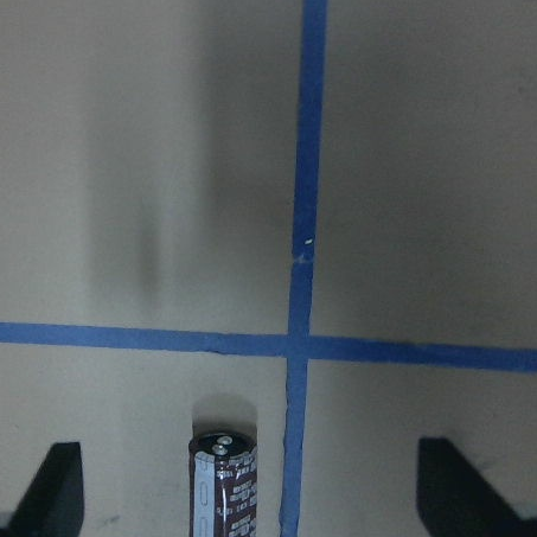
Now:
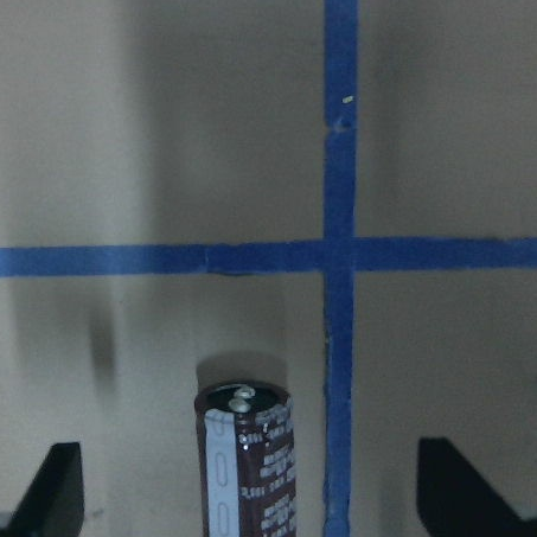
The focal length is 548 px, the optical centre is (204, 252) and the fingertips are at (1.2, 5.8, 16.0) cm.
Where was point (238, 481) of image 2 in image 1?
[215, 503]
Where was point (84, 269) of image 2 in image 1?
[119, 344]
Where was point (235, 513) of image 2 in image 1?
[211, 525]
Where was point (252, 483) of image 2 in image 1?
[224, 505]
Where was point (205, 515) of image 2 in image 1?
[191, 525]
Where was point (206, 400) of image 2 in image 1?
[197, 443]
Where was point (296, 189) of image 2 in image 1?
[271, 299]
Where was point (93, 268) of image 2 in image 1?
[125, 343]
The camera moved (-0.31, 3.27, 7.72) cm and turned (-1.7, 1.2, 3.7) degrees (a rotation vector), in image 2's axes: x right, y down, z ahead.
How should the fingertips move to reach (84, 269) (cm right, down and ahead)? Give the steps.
Same point in image 1: (119, 344)
Lens distortion: small
Corrected for the turn = (119, 344) rotated by (1.7, -1.2, -3.7) degrees = (113, 333)
Parallax in y = 333 − 269 = 64 px
Pixels from centre = 333 − 252 = 81 px
Depth = (focal length × move down − pixels from centre × move ahead) ÷ parallax = (548 × 3.27 − 81 × 7.72) ÷ 64 = (1791.96 − 625.32) ÷ 64 = 1166.64 ÷ 64 = 18.2 cm
Right of the camera = (x − centre x) × depth ÷ focal length = (84 − 204) × 18.2 ÷ 548 = -4.0 cm
Down from the camera = (y − centre y) × depth ÷ focal length = (269 − 252) × 18.2 ÷ 548 = 0.6 cm
From the fingertips = (right, down, depth) − fingertips = (-4.0, 0.6, 18.2) − (1.2, 5.8, 16.0) = (-5.2, -5.2, 2.2) cm
Between the fingers? no
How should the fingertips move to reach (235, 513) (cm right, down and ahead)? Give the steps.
Same point in image 1: (211, 525)
Lens distortion: small, but the shift is too small to rely on once the turn is undone
Depth ≈ 16.4 cm
Right of the camera = (x − centre x) × depth ÷ focal length = (235 − 204) × 16.4 ÷ 548 = 0.9 cm
Down from the camera = (y − centre y) × depth ÷ focal length = (513 − 252) × 16.4 ÷ 548 = 7.8 cm
From the fingertips = (right, down, depth) − fingertips = (0.9, 7.8, 16.4) − (1.2, 5.8, 16.0) = (-0.3, 2.0, 0.4) cm
Between the fingers? no
